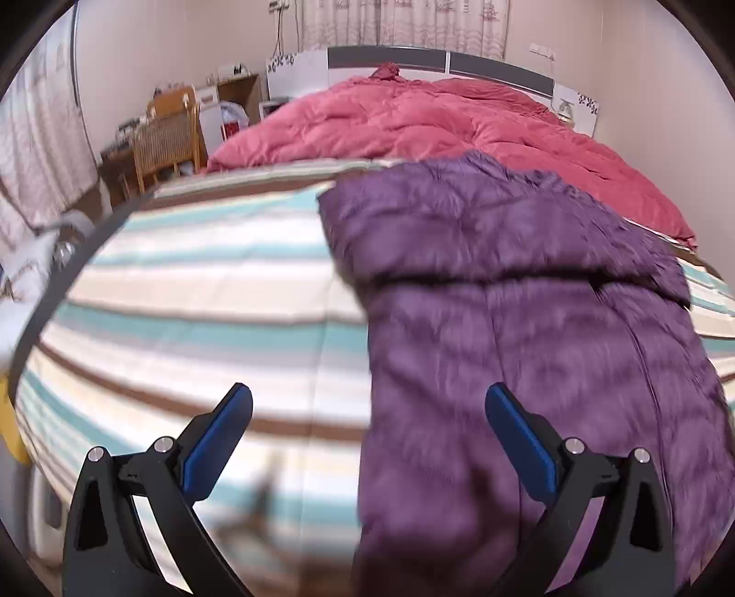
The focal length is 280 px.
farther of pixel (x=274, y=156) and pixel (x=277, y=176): pixel (x=274, y=156)
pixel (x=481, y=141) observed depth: 637 mm
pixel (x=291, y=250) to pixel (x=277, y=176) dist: 206 mm
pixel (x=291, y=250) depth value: 277 mm
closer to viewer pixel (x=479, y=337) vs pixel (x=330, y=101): pixel (x=479, y=337)
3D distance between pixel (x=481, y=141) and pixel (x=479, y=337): 707 mm
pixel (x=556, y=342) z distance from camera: 165 mm
